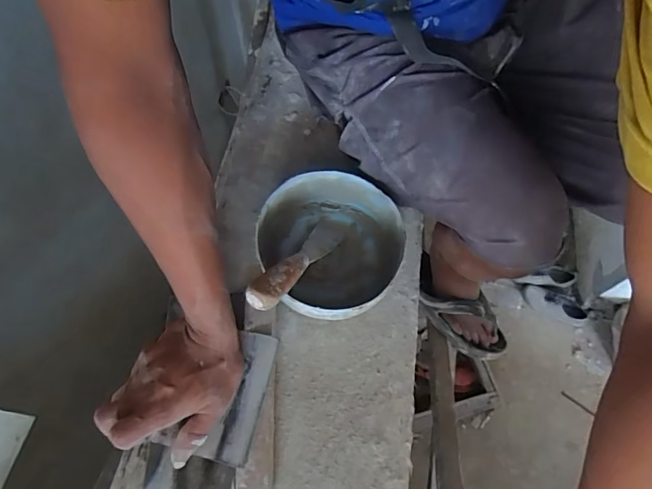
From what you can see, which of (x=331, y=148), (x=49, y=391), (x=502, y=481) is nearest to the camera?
(x=331, y=148)

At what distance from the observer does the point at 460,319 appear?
817mm

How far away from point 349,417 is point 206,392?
0.472 feet

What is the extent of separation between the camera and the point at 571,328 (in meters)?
1.879

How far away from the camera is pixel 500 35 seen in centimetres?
48.4

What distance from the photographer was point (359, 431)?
425mm

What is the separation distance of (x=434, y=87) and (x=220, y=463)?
42.7cm

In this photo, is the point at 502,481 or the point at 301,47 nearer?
the point at 301,47

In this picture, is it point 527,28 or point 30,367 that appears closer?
point 527,28

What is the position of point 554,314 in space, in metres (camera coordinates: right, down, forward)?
(0.951, 0.291, 1.802)

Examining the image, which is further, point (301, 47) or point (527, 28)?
point (301, 47)

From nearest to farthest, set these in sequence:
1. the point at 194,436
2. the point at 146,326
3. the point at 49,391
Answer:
the point at 194,436, the point at 49,391, the point at 146,326

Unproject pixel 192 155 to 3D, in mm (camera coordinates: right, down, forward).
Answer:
(-106, -71, 345)

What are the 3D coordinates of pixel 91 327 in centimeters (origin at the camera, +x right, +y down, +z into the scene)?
(-58.6, 20.8, 108.1)

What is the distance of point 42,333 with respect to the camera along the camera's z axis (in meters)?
0.945

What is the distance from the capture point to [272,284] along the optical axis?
0.396 m

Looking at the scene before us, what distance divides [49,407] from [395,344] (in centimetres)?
94.6

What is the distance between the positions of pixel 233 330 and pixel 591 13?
500 millimetres

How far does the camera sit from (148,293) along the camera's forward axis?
124.2 centimetres

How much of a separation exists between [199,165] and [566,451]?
1.846 meters

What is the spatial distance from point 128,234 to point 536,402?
1.640 metres

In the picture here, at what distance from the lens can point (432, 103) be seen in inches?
17.70

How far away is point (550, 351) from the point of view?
1857mm
